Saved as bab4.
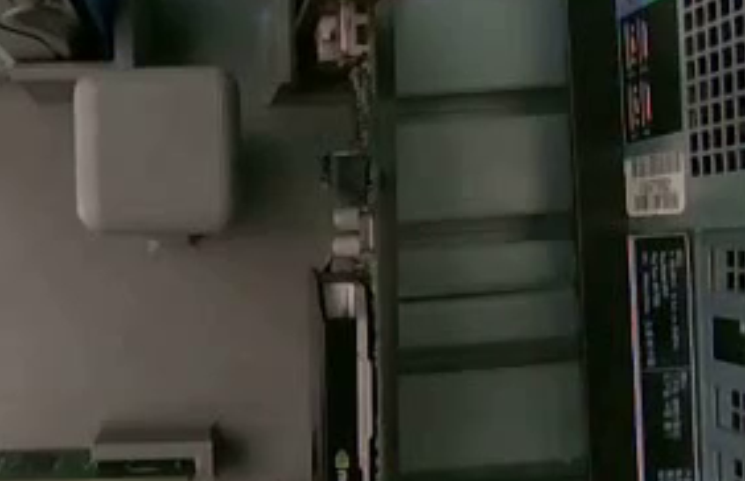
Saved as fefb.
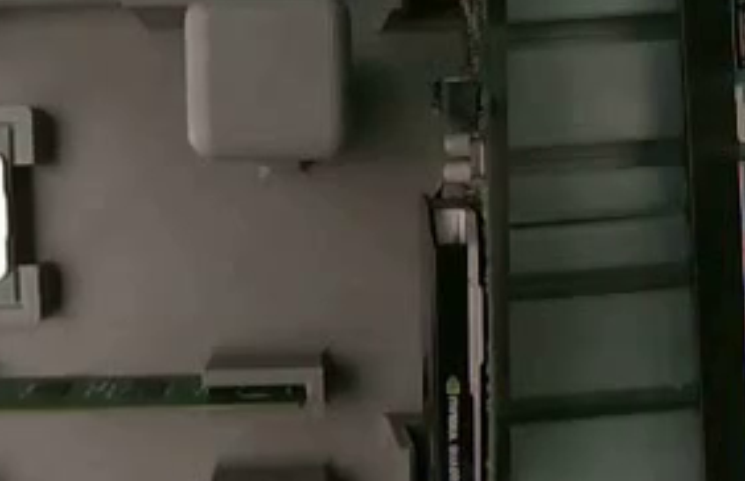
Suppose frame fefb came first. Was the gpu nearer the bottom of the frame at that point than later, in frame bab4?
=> no
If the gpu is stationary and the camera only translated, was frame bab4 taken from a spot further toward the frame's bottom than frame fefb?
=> no
